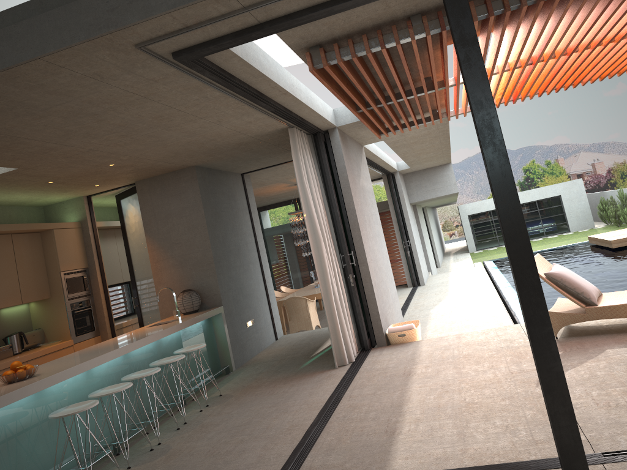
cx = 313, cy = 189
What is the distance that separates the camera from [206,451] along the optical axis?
4.49 metres

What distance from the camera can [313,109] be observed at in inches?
240

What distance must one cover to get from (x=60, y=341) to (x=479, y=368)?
5.53m

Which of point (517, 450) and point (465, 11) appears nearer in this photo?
point (465, 11)

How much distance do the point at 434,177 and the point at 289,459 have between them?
43.6ft

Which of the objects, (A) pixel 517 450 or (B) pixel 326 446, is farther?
(B) pixel 326 446

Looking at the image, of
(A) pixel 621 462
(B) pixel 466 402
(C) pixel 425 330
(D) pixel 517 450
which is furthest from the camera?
(C) pixel 425 330

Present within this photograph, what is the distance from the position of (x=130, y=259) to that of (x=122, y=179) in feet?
5.36

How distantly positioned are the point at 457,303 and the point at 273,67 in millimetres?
7678

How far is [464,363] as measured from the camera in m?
5.47

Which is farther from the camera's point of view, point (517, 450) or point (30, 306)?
point (30, 306)

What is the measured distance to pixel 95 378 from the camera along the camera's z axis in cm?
511

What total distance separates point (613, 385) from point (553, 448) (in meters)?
1.10

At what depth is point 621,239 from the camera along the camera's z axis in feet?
44.9

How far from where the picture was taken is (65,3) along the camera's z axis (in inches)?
142

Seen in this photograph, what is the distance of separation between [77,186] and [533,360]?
6058 mm

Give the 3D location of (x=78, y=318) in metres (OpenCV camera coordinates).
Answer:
(-3.38, 1.85, 7.76)

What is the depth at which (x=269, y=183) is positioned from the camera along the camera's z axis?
38.5ft

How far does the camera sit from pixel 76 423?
4.75 m

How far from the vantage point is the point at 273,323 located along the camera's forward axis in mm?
9289

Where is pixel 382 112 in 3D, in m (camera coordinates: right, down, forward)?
(0.82, -0.91, 6.42)

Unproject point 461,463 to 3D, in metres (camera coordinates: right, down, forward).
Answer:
(0.91, 1.68, 3.32)

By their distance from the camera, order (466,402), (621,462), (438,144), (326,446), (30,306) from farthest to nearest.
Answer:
(438,144)
(30,306)
(466,402)
(326,446)
(621,462)
